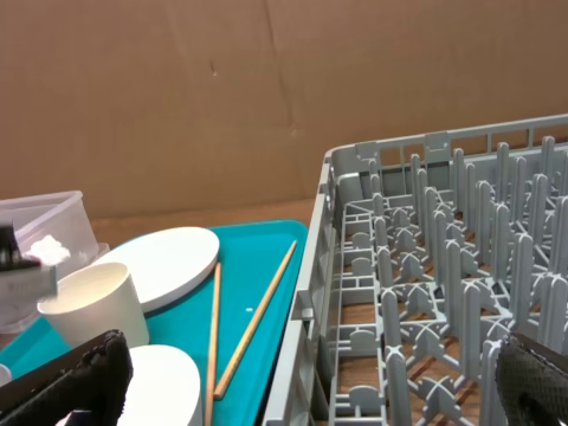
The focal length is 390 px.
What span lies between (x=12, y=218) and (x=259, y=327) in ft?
1.58

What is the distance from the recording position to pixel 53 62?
2.115ft

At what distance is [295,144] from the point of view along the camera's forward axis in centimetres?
60.9

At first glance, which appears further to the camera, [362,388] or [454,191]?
[454,191]

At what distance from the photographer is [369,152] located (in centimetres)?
51.7

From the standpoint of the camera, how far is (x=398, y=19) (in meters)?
0.50

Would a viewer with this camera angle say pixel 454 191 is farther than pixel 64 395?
Yes

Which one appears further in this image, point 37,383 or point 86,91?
point 86,91

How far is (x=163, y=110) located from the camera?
0.64 m

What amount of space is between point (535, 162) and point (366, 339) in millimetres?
345

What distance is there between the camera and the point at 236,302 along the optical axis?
0.42 metres

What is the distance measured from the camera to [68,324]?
0.33m

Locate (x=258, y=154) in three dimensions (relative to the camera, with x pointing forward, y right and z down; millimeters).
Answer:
(632, -40, -96)

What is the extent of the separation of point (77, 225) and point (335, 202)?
0.37 metres

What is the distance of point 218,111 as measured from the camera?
2.014ft

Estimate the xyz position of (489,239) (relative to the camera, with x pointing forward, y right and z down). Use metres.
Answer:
(0.379, 0.211, 0.027)

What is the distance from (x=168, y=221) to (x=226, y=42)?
319 mm

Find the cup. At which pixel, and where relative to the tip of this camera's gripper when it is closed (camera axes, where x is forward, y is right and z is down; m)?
[91, 303], offset (0.230, -0.163, 0.040)
